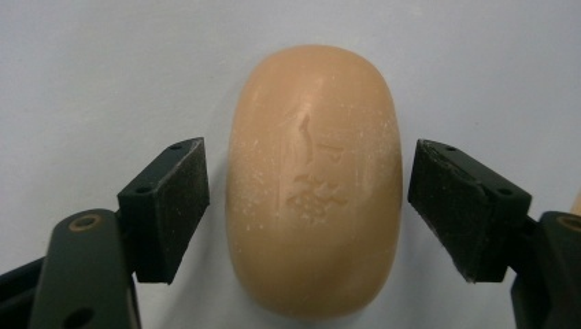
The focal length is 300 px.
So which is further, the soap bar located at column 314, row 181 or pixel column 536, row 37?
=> Pixel column 536, row 37
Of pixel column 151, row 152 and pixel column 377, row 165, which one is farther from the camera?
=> Pixel column 151, row 152
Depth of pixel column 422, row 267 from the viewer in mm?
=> 113 mm
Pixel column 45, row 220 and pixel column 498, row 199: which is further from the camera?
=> Pixel column 45, row 220
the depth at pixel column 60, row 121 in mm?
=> 117 mm
